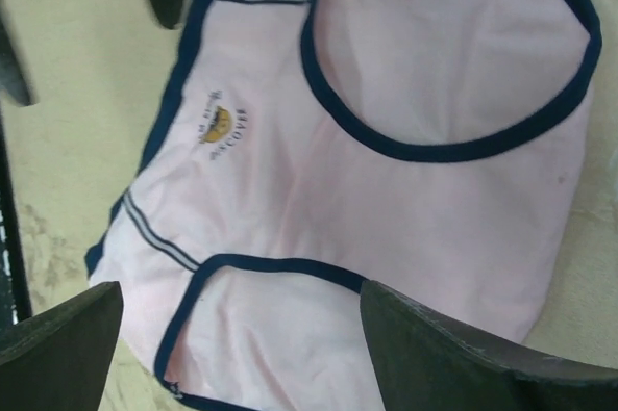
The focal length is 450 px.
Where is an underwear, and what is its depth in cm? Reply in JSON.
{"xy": [364, 154], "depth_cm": 21.3}
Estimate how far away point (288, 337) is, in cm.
22.9
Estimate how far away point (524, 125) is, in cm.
18.1
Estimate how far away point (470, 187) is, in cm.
19.0
